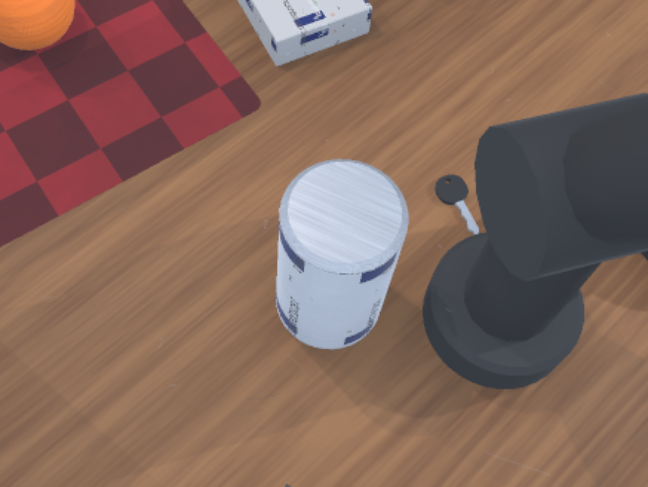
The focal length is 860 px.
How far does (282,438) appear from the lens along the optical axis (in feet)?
1.652

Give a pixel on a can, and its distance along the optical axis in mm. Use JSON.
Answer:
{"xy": [337, 251], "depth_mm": 423}

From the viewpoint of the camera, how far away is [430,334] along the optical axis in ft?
1.724

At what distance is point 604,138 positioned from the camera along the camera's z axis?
1.076 feet

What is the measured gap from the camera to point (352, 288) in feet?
1.447

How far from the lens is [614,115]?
34.0 cm

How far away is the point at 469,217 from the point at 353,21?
6.61 inches

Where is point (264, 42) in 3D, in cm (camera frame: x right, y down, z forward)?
(-4.3, -14.7, 62.3)

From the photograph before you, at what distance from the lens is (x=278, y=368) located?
522 mm

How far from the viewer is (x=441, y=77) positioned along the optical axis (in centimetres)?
62.6

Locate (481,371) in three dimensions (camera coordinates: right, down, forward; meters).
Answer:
(0.091, 0.075, 0.503)

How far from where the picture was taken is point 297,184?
43.8cm

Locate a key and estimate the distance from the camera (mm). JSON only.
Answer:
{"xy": [455, 198], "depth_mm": 578}
